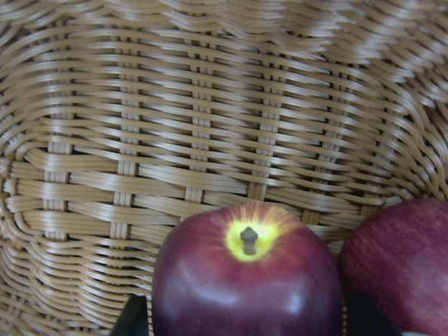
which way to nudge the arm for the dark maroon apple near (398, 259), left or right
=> right
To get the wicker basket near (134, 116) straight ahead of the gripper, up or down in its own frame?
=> up
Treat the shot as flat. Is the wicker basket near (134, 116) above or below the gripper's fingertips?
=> above
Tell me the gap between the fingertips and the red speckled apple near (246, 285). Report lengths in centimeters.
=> 4.2 cm
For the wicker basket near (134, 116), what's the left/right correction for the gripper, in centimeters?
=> left 5.2 cm
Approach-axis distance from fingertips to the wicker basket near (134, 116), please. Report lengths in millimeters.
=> 13 mm
